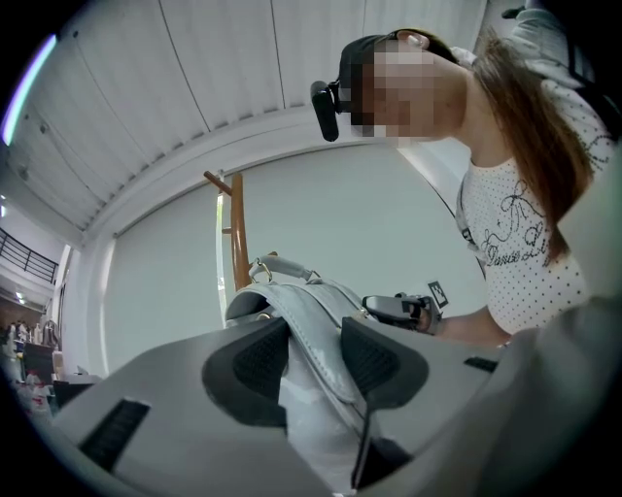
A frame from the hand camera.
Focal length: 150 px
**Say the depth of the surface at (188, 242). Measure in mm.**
Around 885 millimeters

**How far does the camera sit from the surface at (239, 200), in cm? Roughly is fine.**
Around 34 centimeters

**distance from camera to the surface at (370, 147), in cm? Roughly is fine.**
Around 127 centimeters

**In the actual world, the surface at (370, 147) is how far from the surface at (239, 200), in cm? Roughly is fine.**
Around 151 centimeters

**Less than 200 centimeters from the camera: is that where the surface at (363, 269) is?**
Yes

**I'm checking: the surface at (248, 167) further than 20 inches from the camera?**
Yes

